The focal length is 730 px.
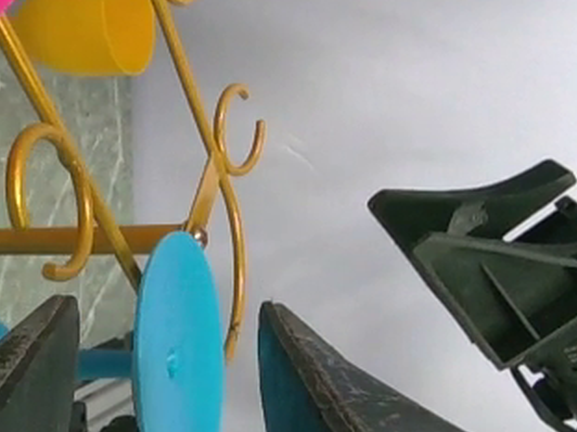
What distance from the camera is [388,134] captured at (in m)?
0.849

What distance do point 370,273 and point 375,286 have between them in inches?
0.64

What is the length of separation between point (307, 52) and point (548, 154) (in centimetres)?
28.5

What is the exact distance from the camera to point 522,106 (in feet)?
2.667

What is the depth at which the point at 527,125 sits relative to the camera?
813mm

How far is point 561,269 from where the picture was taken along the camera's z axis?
0.374m

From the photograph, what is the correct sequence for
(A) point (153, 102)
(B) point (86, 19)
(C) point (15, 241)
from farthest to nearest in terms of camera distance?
(A) point (153, 102)
(B) point (86, 19)
(C) point (15, 241)

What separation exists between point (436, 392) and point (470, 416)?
0.043 m

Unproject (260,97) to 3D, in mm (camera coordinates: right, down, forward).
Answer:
(-36, -144, 885)

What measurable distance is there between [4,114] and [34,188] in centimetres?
8.2

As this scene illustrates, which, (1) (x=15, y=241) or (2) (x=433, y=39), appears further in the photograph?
(2) (x=433, y=39)

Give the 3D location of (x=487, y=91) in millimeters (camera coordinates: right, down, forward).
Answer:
(209, -134, 820)

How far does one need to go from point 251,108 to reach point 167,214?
0.567 feet

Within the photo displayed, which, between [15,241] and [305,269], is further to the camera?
[305,269]

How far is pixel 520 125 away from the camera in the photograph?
81.5 cm

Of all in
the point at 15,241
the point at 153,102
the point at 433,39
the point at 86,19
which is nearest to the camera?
the point at 15,241

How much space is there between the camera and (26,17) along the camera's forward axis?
52.6 cm

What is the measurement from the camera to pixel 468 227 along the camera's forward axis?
41.6cm

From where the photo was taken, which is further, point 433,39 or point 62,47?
point 433,39

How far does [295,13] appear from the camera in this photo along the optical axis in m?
0.866

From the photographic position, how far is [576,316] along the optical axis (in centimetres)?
37.6

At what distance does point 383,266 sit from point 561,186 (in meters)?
0.440

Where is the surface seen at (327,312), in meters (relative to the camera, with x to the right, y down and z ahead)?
(0.043, 0.114, 0.882)
